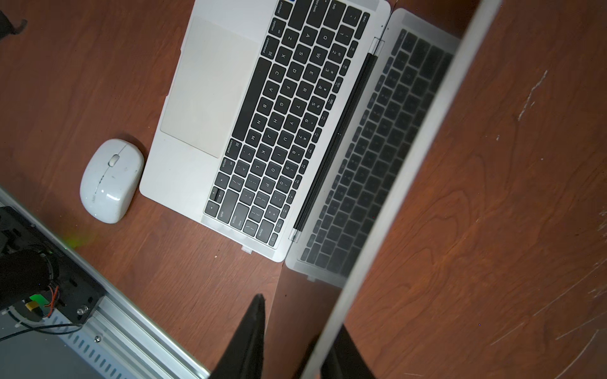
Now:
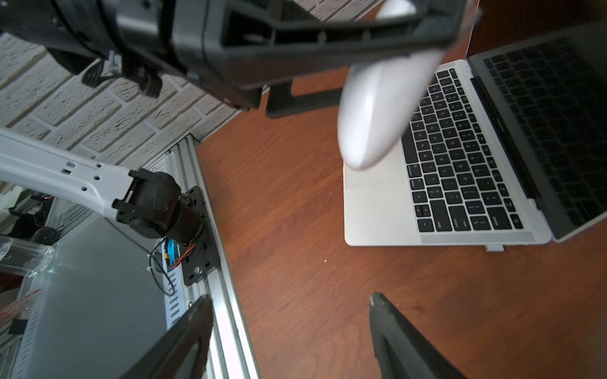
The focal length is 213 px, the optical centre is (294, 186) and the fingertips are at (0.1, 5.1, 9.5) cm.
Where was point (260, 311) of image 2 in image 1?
[172, 317]
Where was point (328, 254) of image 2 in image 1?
[217, 249]
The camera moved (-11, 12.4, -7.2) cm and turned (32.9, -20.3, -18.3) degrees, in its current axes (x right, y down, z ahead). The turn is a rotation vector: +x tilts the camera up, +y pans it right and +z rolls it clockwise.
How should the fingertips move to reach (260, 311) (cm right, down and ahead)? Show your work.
Same point in image 1: (172, 317)
Lens distortion: small
Corrected for the turn = (172, 317) rotated by (-32.9, 20.3, 18.3) degrees = (144, 465)
Parallax in y = 465 - 311 = 154 px
Pixels from centre = 465 - 186 = 279 px
Depth = (focal length × move down - pixels from centre × move ahead) / parallax = (213 × 12.4 - 279 × (-7.2)) / 154 = (2641.2 - (-2008.8)) / 154 = 4650 / 154 = 30.2 cm
Right of the camera ≈ -4.8 cm
Down from the camera ≈ 16.5 cm
Offset = (right, down, depth) - fingertips = (-4.8, 16.5, 30.2) - (0.1, 5.1, 9.5) = (-4.9, 11.4, 20.7) cm
If I closed now, would that point be between the fingertips? no
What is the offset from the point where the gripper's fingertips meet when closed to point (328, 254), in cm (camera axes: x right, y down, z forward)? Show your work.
Same point in image 1: (217, 249)
Lens distortion: small
Corrected for the turn = (217, 249) rotated by (-32.9, 20.3, 18.3) degrees = (240, 385)
Parallax in y = 385 - 254 = 131 px
Pixels from centre = 385 - 186 = 199 px
Depth = (focal length × move down - pixels from centre × move ahead) / parallax = (213 × 12.4 - 199 × (-7.2)) / 131 = (2641.2 - (-1432.8)) / 131 = 4074 / 131 = 31.1 cm
Right of the camera ≈ 5.1 cm
Down from the camera ≈ 9.3 cm
Offset = (right, down, depth) - fingertips = (5.1, 9.3, 31.1) - (0.1, 5.1, 9.5) = (5.0, 4.2, 21.6) cm
If I closed now, would that point be between the fingertips? no
